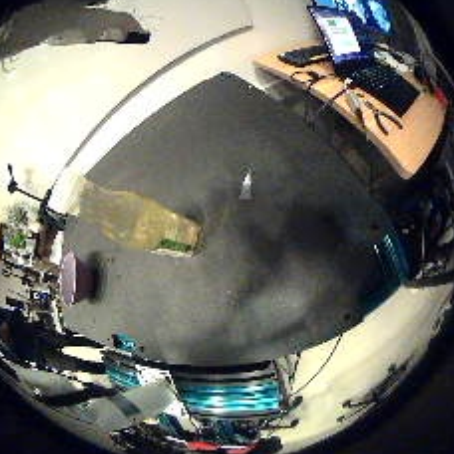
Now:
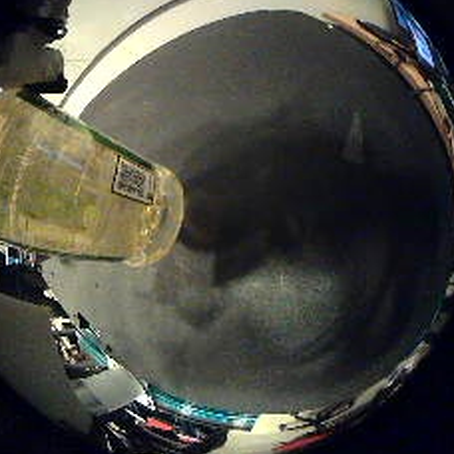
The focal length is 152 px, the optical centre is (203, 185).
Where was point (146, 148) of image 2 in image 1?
hidden
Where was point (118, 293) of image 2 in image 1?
[146, 299]
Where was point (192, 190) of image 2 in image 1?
hidden
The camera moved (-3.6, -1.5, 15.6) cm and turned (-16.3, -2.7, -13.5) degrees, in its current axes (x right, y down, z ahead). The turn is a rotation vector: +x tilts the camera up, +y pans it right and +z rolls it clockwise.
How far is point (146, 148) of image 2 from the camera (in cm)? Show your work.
In image 1: hidden, so can't triangulate
Depth by eye ≈ 21.5 cm
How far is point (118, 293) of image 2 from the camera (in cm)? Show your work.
In image 1: (146, 299)
Lens distortion: too large to triangulate
Depth by eye ≈ 14.7 cm
